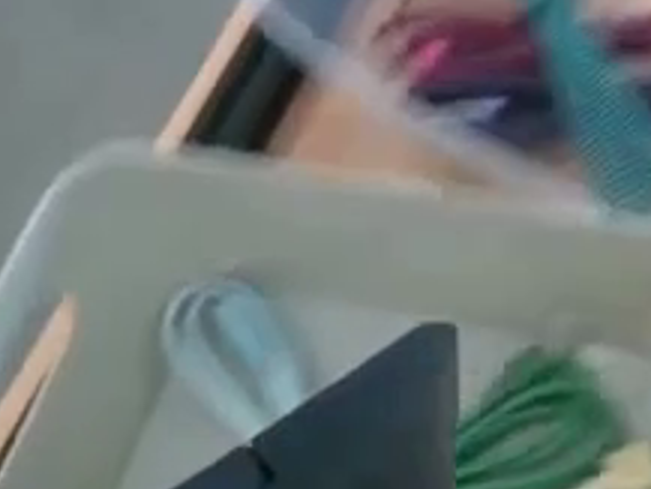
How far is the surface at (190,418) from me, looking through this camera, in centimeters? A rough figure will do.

33

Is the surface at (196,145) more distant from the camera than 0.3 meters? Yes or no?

yes

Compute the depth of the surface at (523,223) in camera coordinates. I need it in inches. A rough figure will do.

9

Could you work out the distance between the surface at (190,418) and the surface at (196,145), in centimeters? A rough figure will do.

10

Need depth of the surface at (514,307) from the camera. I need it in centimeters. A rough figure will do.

28

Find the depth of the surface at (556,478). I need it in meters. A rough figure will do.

0.28

